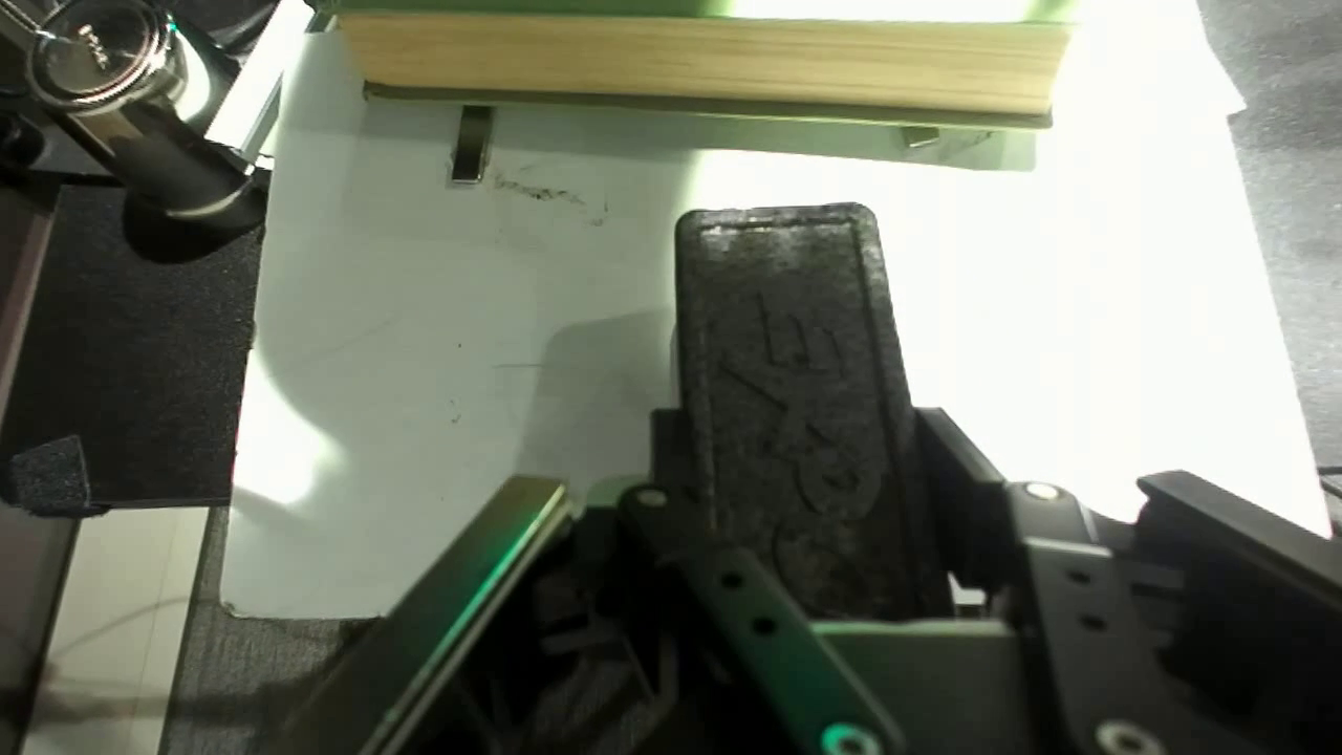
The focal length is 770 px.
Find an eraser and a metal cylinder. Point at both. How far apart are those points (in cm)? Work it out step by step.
Eraser: pixel (780, 326), depth ≈ 16.2 cm
Metal cylinder: pixel (101, 62), depth ≈ 25.8 cm
Difference in the image plane ≈ 23.4 cm
Depth difference = 25.8 - 16.2 = 9.6 cm
Distance = sqrt(difference in the image plane^2 + depth difference^2) = sqrt(23.4^2 + 9.6^2) = 25.3 cm
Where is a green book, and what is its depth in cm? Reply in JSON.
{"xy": [682, 69], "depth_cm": 22.3}
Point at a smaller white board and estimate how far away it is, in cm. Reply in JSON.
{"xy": [398, 421], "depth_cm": 23.1}
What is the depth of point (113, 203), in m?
0.328
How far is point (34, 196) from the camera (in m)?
0.338
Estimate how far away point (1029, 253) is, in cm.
22.0
